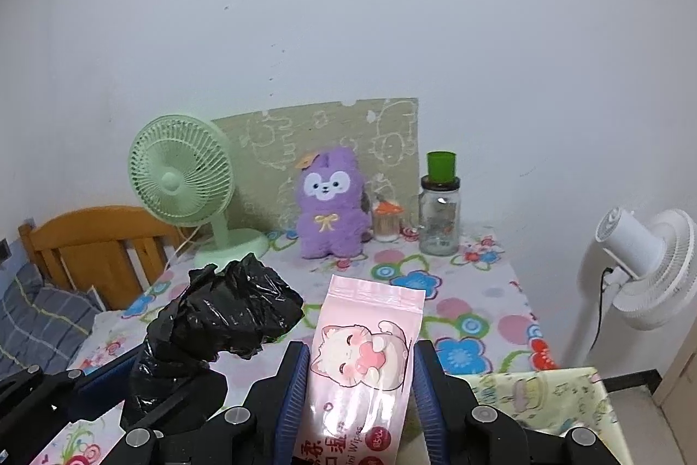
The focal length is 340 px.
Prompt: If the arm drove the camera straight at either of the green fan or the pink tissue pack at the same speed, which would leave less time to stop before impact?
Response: the pink tissue pack

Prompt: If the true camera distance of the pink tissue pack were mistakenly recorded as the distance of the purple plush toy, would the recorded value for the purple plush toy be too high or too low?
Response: too low

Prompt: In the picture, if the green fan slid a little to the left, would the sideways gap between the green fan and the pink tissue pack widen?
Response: yes

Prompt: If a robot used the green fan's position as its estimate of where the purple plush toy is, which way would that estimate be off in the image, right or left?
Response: left

